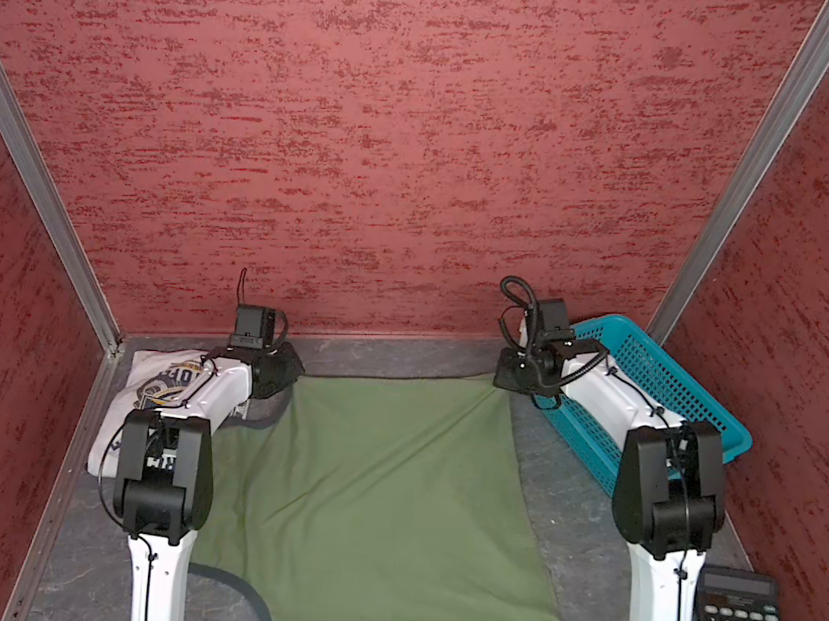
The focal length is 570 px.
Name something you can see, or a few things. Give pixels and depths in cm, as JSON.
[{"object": "black calculator", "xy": [740, 617], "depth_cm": 85.0}]
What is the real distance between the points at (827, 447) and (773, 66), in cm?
57.4
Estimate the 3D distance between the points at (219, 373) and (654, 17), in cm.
78.3
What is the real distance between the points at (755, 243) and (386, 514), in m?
0.788
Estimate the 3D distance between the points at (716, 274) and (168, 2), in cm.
103.6
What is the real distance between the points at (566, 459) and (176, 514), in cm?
74.0
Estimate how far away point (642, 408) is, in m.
0.633
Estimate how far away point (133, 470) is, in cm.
61.7
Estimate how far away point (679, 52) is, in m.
0.834
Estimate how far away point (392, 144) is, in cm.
92.9
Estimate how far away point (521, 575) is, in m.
0.906
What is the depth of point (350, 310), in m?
1.219
